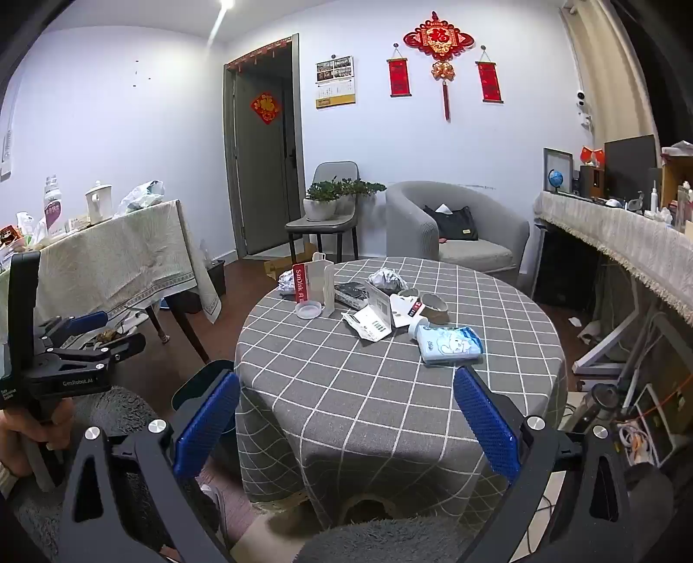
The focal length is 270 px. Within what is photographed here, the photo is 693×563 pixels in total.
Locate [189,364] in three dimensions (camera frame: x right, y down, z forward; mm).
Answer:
(-744, 342, 1073)

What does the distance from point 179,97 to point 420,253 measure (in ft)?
7.537

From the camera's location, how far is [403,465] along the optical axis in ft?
0.618

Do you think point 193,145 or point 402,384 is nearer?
point 402,384

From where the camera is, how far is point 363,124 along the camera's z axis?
1618 mm

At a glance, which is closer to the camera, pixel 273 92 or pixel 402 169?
pixel 402 169

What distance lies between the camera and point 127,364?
1020 mm

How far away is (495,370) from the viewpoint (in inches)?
10.09

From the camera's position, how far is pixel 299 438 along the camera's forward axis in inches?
8.30

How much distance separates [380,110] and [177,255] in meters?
1.611

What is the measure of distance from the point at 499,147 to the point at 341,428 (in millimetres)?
1848

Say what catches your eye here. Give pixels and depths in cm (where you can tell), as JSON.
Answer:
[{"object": "torn white box", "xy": [368, 323], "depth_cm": 36.6}, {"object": "blue tissue pack", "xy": [451, 344], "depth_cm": 27.6}, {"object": "red sandisk card", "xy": [301, 284], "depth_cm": 40.6}, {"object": "clear lid", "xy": [309, 310]}, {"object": "checked-cloth desk", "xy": [390, 390], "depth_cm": 25.1}]

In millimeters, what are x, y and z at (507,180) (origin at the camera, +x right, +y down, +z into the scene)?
(1069, -733, 1409)

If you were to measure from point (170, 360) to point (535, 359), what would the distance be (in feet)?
4.615

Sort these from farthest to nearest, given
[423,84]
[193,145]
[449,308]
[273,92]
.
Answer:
[273,92]
[193,145]
[423,84]
[449,308]

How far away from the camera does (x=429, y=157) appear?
156.0cm

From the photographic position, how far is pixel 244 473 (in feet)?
1.141

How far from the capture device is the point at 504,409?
74 millimetres
